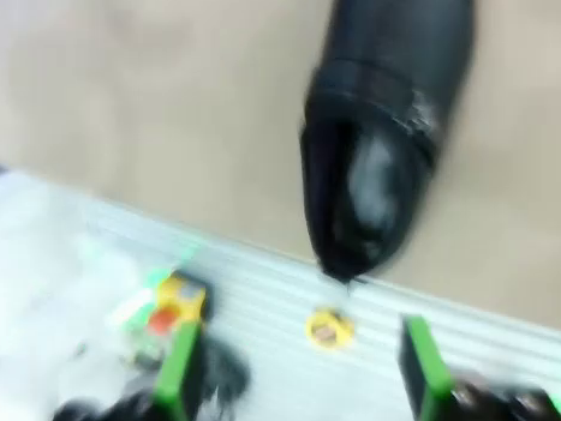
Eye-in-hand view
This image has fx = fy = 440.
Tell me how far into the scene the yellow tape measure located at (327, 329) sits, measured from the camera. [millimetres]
The camera is 569mm from the yellow tape measure located at (327, 329).

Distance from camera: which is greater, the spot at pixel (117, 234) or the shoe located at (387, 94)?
Farther: the spot at pixel (117, 234)

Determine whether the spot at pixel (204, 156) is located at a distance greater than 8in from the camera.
Yep.

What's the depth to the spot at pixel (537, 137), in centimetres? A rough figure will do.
The camera is 26cm from the spot at pixel (537, 137).

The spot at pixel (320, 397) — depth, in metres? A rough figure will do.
The camera is 0.67m from the spot at pixel (320, 397).

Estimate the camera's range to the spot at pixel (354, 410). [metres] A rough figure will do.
About 0.64m from the camera.

